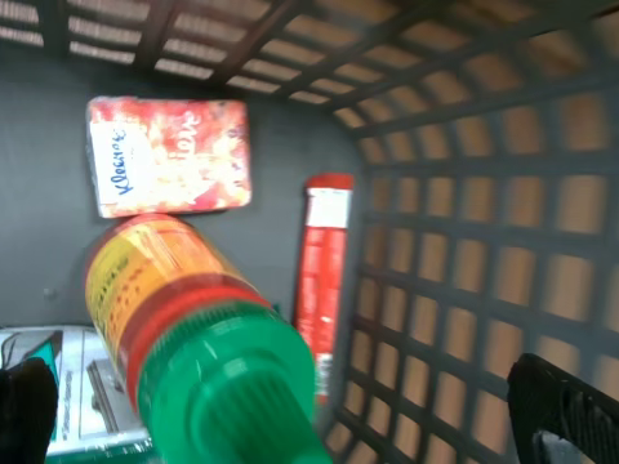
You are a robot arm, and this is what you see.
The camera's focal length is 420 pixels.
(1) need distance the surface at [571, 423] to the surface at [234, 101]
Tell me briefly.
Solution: About 187 mm, straight-line.
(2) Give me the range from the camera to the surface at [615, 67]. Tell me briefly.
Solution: Somewhere near 136 mm.
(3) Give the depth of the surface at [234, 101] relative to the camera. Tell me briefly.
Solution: Somewhere near 209 mm.
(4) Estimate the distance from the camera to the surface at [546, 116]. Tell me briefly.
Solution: Roughly 162 mm.
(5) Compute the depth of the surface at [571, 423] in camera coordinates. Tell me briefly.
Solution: 78 mm, roughly.
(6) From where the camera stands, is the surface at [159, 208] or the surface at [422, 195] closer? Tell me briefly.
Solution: The surface at [159, 208], I think.
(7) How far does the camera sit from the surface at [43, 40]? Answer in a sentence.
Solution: I'd estimate 168 mm.
